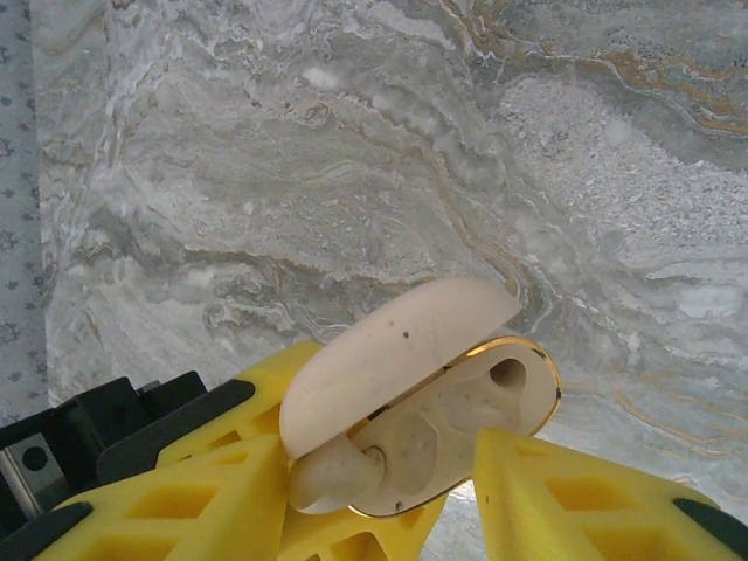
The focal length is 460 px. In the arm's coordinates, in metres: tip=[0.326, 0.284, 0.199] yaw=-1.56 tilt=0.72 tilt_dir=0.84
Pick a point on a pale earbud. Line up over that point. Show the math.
Pale earbud: pixel (333, 478)
Spot straight below the gripper: (380, 453)
Error right in the image ≈ -0.005 m
Error up in the image ≈ -0.003 m
Image right, in the arm's axes = (cos(yaw), sin(yaw)) = (cos(-1.56), sin(-1.56)) = (0.011, -1.000)
Image up, in the arm's axes = (-sin(yaw), cos(yaw)) = (1.000, 0.011)
Move = error right × image right + error up × image up = -0.005 × (0.011, -1.000) + (-0.003) × (1.000, 0.011) = (-0.003, 0.005) m
Target = tip + move = (0.326, 0.284) + (-0.003, 0.005) = (0.323, 0.289) m
Length of the move = √((-0.003)² + 0.005²) = 0.006 m
Lined up before the move (within 0.02 m)? 0.006 < 0.02, so yes
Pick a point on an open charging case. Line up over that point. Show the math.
Open charging case: pixel (468, 402)
Spot straight below the gripper: (380, 453)
Error right in the image ≈ 0.013 m
Error up in the image ≈ 0.008 m
Image right, in the arm's axes = (cos(yaw), sin(yaw)) = (cos(-1.56), sin(-1.56)) = (0.011, -1.000)
Image up, in the arm's axes = (-sin(yaw), cos(yaw)) = (1.000, 0.011)
Move = error right × image right + error up × image up = 0.013 × (0.011, -1.000) + 0.008 × (1.000, 0.011) = (0.008, -0.013) m
Target = tip + move = (0.326, 0.284) + (0.008, -0.013) = (0.334, 0.271) m
Length of the move = √(0.008² + (-0.013)²) = 0.015 m
Lined up before the move (within 0.02 m)? 0.015 < 0.02, so yes
